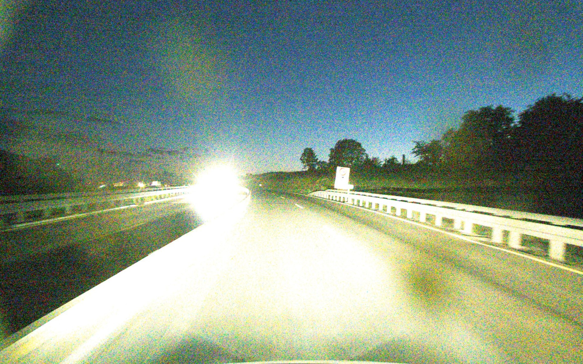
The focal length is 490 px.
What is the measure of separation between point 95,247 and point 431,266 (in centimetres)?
765

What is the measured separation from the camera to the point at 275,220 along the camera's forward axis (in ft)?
65.7

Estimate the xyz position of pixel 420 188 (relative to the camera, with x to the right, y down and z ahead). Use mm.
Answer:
(11317, 789, 44856)

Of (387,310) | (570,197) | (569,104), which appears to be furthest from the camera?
(569,104)

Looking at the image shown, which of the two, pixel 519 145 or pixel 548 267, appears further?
pixel 519 145

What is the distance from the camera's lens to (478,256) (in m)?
10.6

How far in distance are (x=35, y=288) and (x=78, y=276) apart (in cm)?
93

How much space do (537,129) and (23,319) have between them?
79.9 metres

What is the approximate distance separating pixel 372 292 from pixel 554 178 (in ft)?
215

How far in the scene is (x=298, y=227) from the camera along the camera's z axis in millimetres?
17002

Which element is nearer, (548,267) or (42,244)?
(548,267)

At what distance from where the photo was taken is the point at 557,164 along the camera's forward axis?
68908 mm

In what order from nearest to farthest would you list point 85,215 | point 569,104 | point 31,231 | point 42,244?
point 42,244 < point 31,231 < point 85,215 < point 569,104

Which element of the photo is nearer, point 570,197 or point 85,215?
point 85,215

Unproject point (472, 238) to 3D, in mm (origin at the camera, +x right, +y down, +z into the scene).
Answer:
(5175, 1670, 14444)

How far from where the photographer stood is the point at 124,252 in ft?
35.2

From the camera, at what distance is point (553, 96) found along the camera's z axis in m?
73.3

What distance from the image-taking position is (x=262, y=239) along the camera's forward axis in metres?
13.3

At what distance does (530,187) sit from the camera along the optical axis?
168 ft

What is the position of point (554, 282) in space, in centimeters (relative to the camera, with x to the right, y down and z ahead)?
(410, 158, 780)

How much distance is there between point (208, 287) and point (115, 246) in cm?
543

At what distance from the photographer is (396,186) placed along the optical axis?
52601 millimetres

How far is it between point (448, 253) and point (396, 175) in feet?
166
